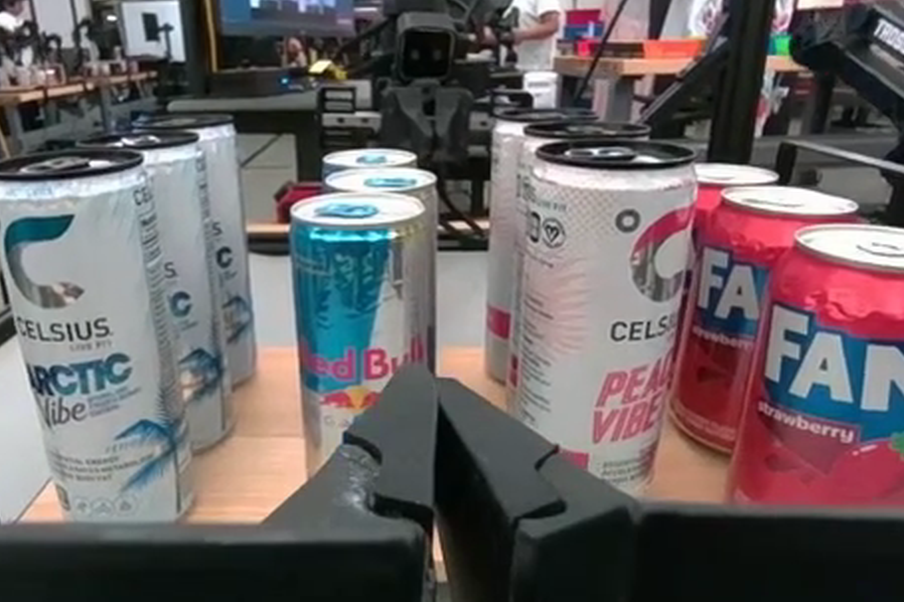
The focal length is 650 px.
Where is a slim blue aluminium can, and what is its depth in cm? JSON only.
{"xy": [356, 235], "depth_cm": 23.4}
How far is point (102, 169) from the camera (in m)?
0.230
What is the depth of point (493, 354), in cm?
39.9
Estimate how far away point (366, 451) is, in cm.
7.4
